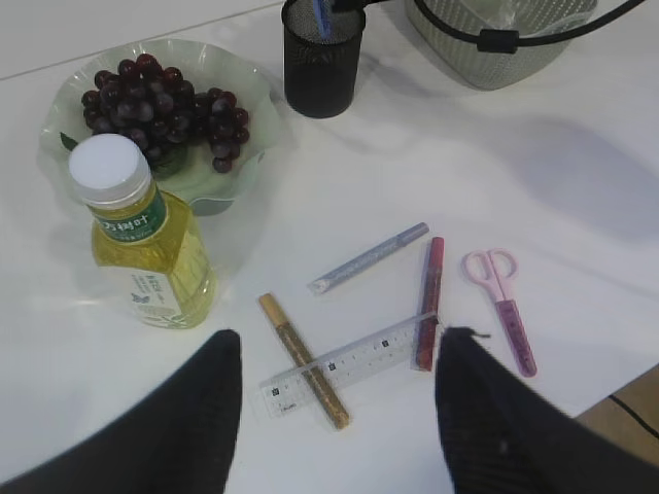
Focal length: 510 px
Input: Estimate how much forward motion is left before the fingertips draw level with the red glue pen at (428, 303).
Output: Estimated 0.305 m.
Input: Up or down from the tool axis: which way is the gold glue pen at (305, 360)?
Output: You'd move down.
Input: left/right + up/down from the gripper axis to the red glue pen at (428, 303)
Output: It's 0.085 m right and 0.155 m down in the gripper's frame.
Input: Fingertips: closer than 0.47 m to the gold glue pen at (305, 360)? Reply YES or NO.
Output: YES
